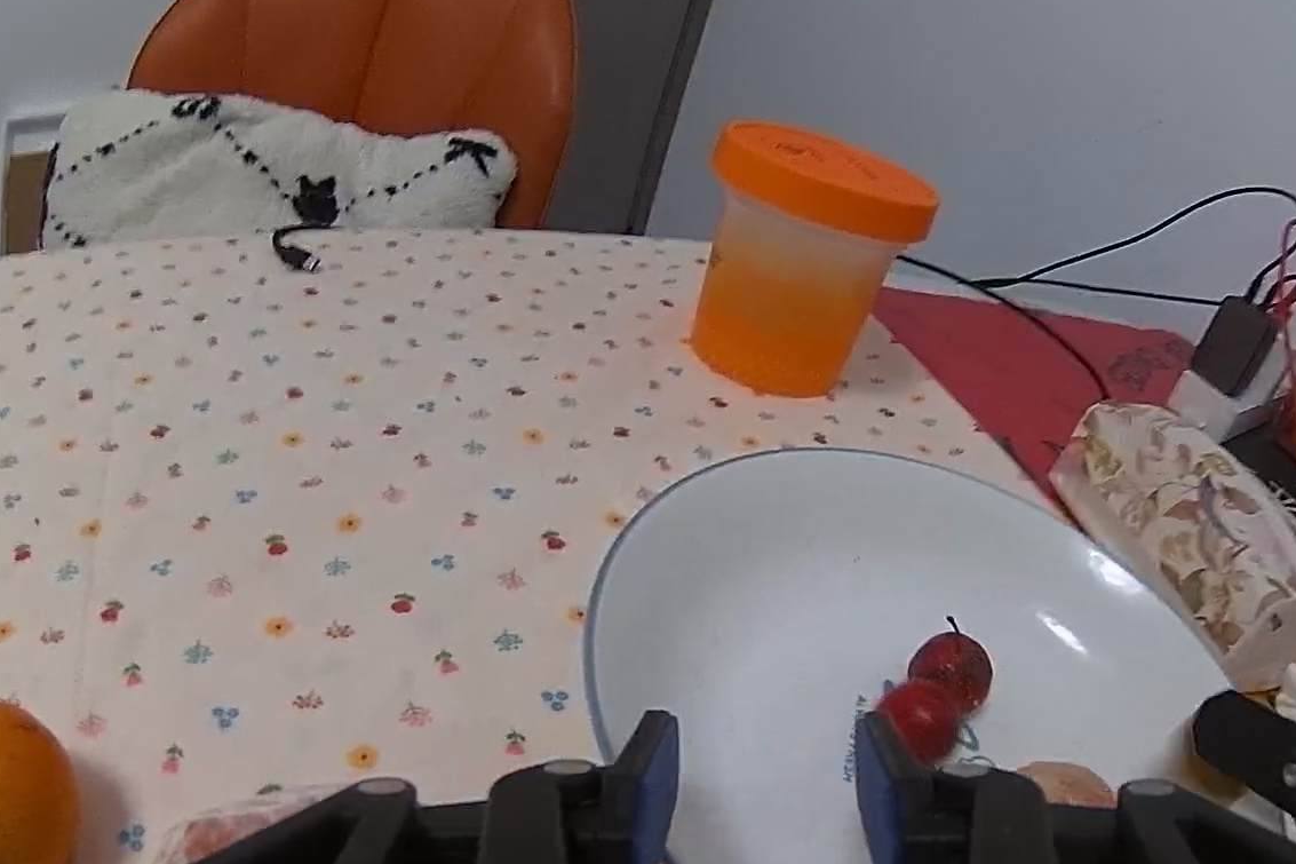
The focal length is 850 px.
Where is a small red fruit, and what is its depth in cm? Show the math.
Pixel: (953, 657)
Endpoints: (924, 642), (988, 690)
Span in the image = √((988 − 924)² + (690 − 642)²) = 80 px
Actual span ≈ 2.4 cm
Distance from the camera = focal length × actual span / span in the image = 850 × 2.4 / 80 = 25.5 cm
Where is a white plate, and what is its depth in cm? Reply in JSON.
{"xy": [756, 605], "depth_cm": 25.2}
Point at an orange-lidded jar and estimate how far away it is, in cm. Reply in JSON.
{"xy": [820, 213], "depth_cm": 32.6}
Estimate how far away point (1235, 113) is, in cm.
70.4
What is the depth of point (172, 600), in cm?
19.6
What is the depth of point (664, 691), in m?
0.208
